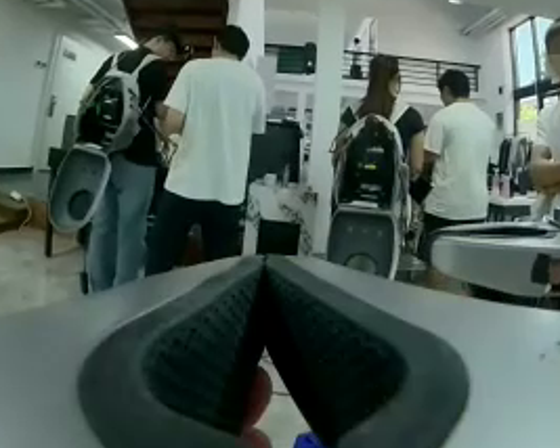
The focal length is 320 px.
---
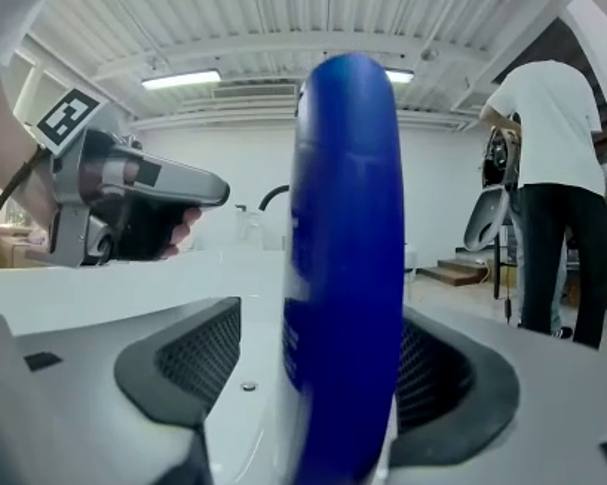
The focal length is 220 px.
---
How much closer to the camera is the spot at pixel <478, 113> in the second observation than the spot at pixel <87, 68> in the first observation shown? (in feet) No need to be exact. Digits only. 5
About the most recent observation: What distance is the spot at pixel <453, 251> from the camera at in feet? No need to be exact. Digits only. 11
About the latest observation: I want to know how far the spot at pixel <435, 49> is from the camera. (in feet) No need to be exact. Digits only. 5
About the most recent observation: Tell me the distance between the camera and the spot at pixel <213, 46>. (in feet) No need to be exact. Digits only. 6
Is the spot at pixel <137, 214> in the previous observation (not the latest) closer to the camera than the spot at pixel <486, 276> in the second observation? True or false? True
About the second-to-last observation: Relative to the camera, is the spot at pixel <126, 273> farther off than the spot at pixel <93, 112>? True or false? True
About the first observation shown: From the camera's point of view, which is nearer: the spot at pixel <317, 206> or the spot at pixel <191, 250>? spot at pixel <317, 206>
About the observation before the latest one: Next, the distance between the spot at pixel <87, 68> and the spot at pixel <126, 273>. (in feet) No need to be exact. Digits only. 13
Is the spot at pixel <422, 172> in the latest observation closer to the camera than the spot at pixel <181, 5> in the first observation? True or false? False
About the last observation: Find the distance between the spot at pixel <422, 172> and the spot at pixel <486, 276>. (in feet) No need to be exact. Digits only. 6
